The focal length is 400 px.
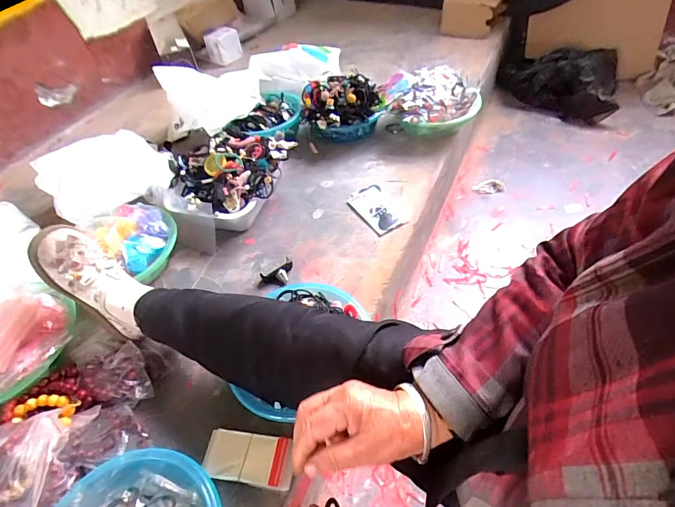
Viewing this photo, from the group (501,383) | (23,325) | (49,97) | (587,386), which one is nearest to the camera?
(587,386)

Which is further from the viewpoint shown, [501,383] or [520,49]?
[520,49]

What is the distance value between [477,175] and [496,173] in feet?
0.221

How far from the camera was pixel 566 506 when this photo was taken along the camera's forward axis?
17.7 cm

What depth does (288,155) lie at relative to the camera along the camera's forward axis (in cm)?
92.3

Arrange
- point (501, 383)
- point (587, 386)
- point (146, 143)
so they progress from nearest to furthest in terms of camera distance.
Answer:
point (587, 386)
point (501, 383)
point (146, 143)

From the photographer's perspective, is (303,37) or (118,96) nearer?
(118,96)

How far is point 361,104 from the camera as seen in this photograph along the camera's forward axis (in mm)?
990

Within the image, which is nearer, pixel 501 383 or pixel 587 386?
pixel 587 386

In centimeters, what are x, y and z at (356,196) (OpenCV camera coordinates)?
(4.3, -13.1, 91.8)

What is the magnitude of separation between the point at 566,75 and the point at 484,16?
1.258ft

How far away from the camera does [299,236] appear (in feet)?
2.846

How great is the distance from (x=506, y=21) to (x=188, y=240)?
1.346 meters

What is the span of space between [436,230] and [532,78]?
2.363ft

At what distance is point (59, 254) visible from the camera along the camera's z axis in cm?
58.9

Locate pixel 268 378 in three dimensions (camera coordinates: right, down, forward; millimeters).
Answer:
(-91, 164, 519)

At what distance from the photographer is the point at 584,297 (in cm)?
24.1

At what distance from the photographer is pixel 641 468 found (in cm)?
16.0

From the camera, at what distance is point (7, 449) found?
0.509 m

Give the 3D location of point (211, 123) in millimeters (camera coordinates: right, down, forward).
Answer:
(-349, -359, 1094)

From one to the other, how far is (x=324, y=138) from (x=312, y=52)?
38.8cm

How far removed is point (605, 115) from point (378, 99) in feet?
2.769

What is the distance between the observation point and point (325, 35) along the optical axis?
177.0 cm
